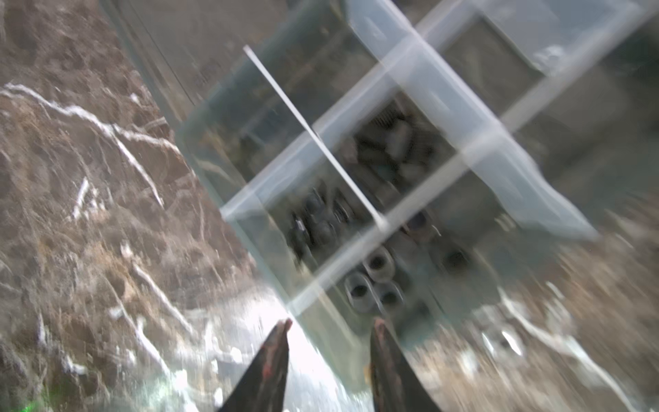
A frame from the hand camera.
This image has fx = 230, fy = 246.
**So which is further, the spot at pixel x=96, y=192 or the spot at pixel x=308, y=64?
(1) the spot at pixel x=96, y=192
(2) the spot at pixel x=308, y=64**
(1)

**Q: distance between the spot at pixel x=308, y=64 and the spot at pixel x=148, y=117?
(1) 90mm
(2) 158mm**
(2)

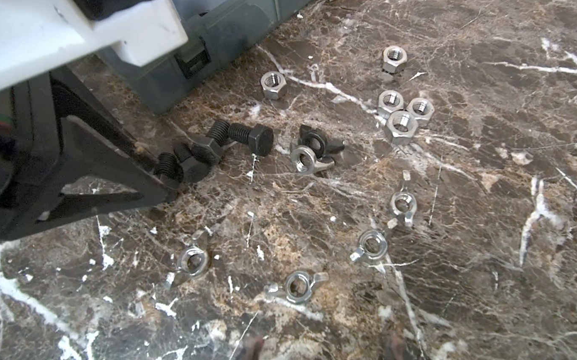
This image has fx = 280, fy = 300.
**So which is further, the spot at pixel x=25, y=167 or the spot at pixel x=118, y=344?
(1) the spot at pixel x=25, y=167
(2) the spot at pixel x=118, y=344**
(2)

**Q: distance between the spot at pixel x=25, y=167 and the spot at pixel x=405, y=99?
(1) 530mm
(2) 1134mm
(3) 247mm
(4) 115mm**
(3)

